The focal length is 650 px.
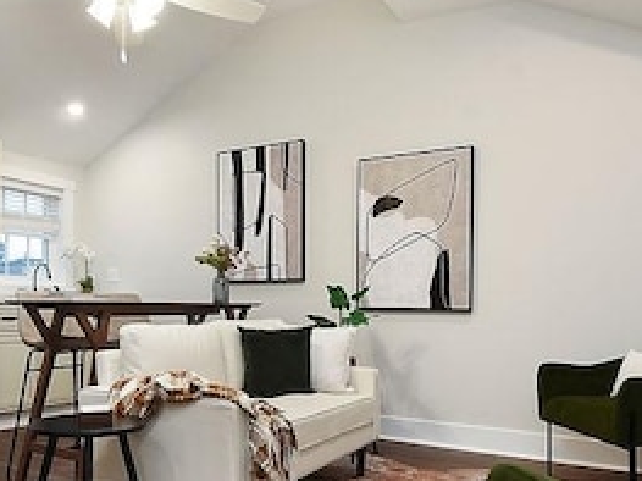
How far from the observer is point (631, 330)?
3.93 metres

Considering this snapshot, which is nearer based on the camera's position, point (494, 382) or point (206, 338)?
point (206, 338)

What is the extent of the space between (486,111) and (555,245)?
0.97m

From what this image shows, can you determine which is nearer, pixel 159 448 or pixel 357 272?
pixel 159 448

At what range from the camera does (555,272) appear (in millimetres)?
4138

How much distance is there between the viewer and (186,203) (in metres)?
5.54

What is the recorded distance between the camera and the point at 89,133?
5.77 metres

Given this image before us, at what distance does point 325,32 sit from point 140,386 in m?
3.44

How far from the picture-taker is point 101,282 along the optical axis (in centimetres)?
590

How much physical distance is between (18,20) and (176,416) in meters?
3.24

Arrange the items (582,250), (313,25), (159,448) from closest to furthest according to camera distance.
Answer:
(159,448), (582,250), (313,25)

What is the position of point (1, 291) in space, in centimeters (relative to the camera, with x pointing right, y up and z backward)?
(-283, -47, -547)

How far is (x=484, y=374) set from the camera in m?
4.27

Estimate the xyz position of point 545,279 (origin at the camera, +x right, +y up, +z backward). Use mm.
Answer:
(1354, -268, -4158)

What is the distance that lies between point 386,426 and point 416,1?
2.83 meters

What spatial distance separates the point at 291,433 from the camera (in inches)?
105

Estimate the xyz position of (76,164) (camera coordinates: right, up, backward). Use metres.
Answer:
(-2.34, 0.69, -6.09)

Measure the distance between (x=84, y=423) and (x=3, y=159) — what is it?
3925 millimetres

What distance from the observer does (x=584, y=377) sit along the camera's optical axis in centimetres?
370

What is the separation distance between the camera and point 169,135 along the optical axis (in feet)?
18.8

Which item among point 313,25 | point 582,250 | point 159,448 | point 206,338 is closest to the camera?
point 159,448

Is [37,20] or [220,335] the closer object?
[220,335]

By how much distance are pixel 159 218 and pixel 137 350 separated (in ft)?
9.45
